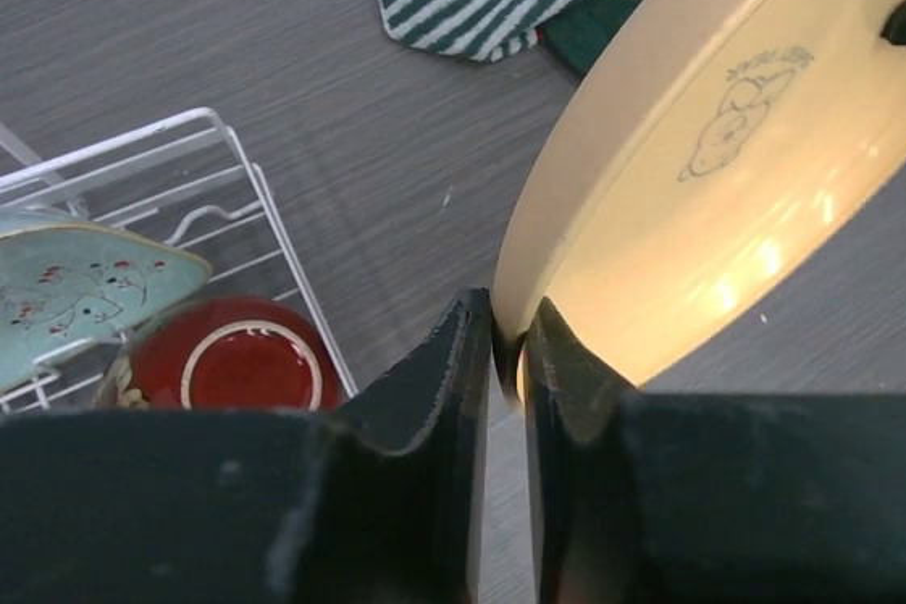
To group a napkin with the dark red bowl at [226, 359], which side of the photo, right or left, should it be placed on? -> left
Pulling the pale green tray at [81, 294] to centre it in the picture: is the trailing edge its right or left side? -> left
